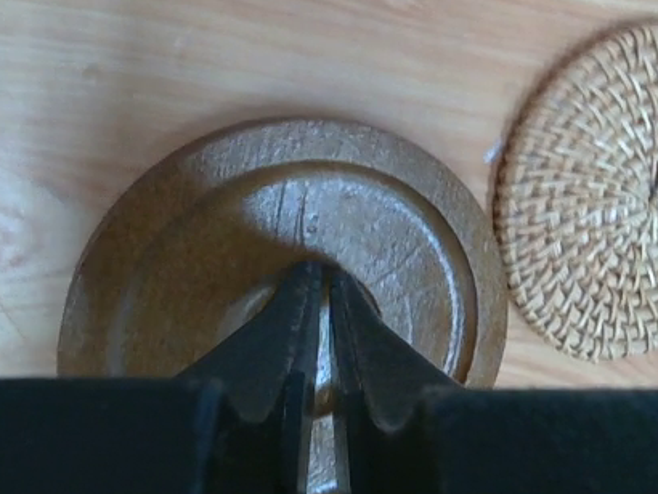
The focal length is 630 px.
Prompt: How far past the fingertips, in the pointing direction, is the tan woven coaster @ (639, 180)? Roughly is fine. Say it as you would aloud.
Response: four centimetres

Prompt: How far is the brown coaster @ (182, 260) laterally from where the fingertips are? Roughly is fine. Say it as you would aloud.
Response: left: three centimetres

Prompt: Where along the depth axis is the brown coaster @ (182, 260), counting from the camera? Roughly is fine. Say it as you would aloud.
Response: fourteen centimetres

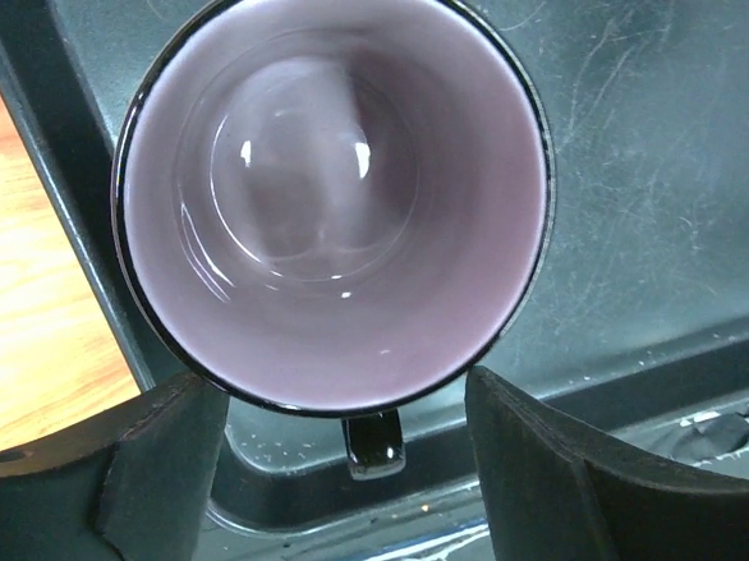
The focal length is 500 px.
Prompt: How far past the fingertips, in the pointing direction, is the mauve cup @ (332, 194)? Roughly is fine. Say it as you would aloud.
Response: six centimetres

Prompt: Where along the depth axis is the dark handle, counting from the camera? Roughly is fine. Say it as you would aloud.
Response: thirteen centimetres

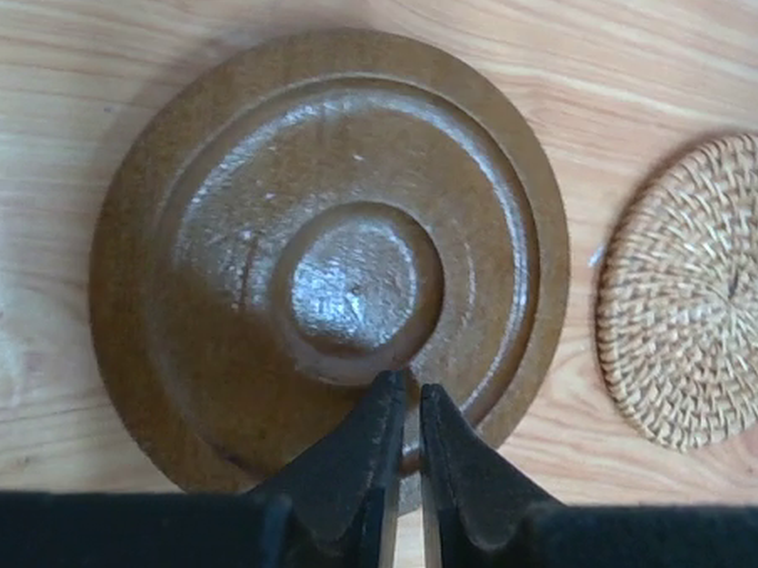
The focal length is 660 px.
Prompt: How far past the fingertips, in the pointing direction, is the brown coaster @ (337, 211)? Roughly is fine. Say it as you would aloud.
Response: two centimetres

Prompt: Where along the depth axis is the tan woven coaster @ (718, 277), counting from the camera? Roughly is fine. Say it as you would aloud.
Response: twenty centimetres

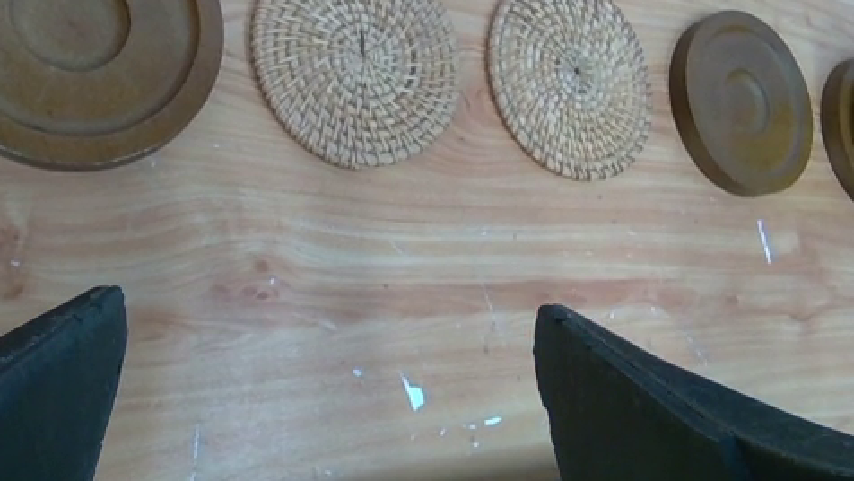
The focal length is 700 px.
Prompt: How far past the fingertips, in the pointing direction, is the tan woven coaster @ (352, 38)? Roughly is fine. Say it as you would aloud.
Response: seventeen centimetres

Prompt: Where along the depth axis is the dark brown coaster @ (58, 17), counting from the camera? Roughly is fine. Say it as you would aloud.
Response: twenty-five centimetres

